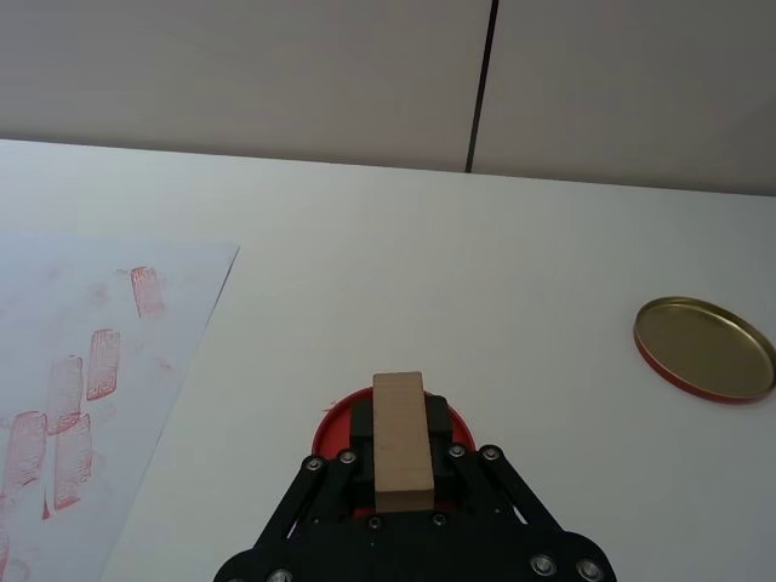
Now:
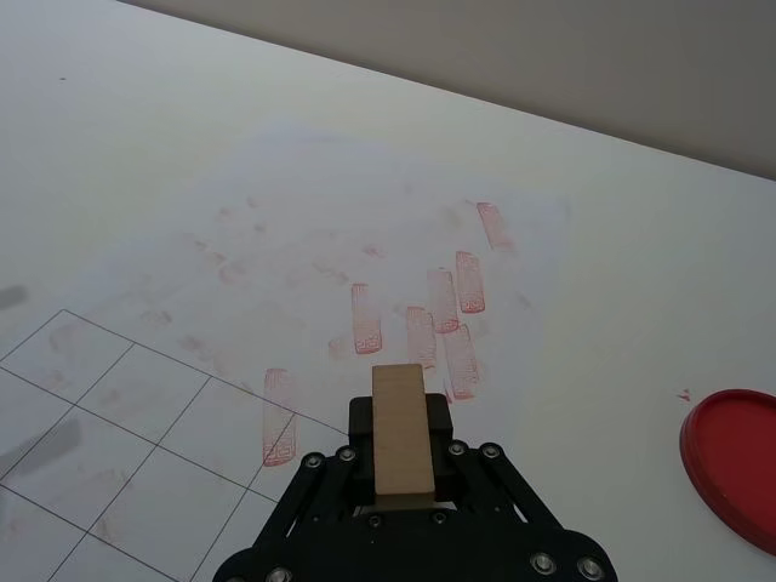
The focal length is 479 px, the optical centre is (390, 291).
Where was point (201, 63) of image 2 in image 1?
out of view
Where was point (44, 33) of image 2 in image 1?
out of view
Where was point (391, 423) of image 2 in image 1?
moved
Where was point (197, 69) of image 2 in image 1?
out of view
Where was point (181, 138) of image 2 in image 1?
out of view
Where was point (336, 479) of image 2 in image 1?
on the gripper
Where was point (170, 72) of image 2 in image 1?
out of view
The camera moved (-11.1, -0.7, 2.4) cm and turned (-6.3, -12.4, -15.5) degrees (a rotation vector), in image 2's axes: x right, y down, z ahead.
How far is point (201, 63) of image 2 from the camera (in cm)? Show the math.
In image 1: out of view, so can't triangulate
Depth ≈ 38.0 cm
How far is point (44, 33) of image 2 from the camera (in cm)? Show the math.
In image 1: out of view, so can't triangulate
Depth ≈ 39.5 cm
